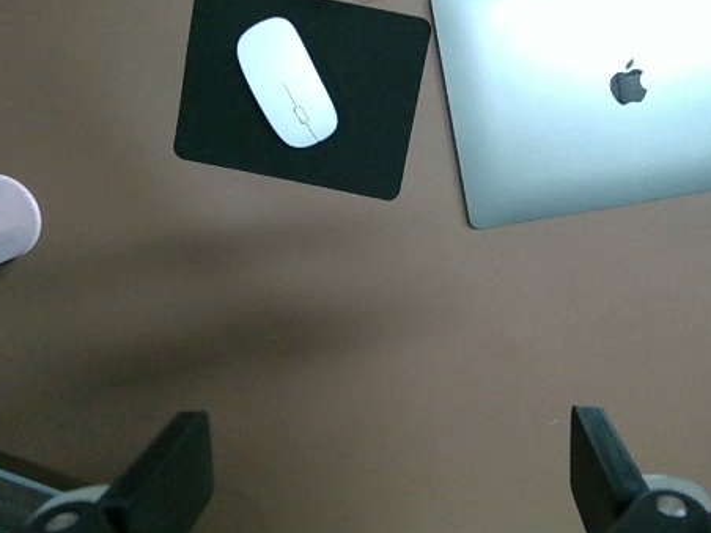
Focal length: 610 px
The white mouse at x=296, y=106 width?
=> The estimated width of the white mouse at x=296, y=106 is 5.6cm.
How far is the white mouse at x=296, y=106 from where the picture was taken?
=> The distance from the camera to the white mouse at x=296, y=106 is 51.6cm.
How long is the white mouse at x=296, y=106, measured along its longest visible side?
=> The longest measurement of the white mouse at x=296, y=106 is around 11.2cm.
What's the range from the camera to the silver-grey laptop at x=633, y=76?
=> From where the picture was taken, the silver-grey laptop at x=633, y=76 is about 51.8cm away.
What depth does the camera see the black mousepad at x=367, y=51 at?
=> The black mousepad at x=367, y=51 has a depth from the camera of 52.7cm.
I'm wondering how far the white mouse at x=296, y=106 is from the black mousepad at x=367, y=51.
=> Measured point to point, the black mousepad at x=367, y=51 and the white mouse at x=296, y=106 are 7.7cm apart.
